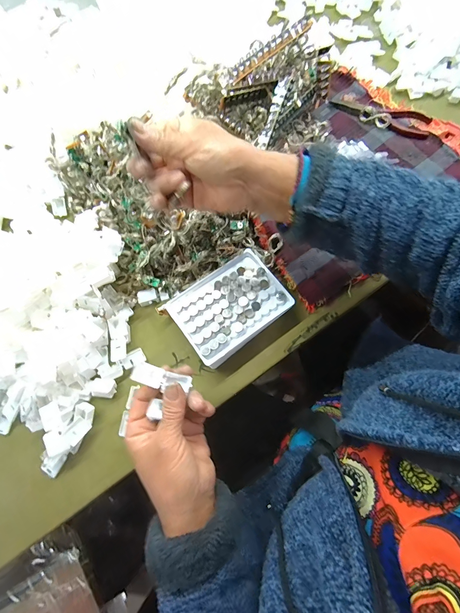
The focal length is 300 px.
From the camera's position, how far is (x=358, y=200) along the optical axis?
0.259 meters

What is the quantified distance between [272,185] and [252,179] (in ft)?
0.061

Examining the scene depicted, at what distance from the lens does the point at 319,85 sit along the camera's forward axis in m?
0.447

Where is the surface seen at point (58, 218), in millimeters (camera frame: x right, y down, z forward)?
(-258, -133, 455)

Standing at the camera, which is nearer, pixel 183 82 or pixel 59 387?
pixel 59 387

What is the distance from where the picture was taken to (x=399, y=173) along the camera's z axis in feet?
0.915

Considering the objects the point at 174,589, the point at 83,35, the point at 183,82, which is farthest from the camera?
the point at 83,35

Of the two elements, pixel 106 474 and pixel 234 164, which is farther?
pixel 106 474

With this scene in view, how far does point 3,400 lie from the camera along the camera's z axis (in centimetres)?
36.0

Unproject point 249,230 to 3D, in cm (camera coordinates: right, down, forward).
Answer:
(2.6, -10.2, 40.3)

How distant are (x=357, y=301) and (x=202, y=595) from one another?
0.338m

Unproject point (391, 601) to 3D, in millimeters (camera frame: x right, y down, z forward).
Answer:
(94, 173, 177)

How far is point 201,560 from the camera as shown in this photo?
9.61 inches

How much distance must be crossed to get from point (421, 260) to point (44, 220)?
490mm

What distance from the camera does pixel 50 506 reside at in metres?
0.334

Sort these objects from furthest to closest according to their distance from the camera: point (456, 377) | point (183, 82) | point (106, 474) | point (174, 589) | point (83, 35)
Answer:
point (83, 35) → point (183, 82) → point (106, 474) → point (174, 589) → point (456, 377)

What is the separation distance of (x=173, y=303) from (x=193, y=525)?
0.224 m

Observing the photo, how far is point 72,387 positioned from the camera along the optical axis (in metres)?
0.358

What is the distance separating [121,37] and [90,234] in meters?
0.402

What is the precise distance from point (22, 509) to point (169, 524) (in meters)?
0.197

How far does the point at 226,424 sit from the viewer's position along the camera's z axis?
52.8 cm

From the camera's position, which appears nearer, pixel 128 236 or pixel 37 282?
pixel 37 282

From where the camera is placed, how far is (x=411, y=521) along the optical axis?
189mm
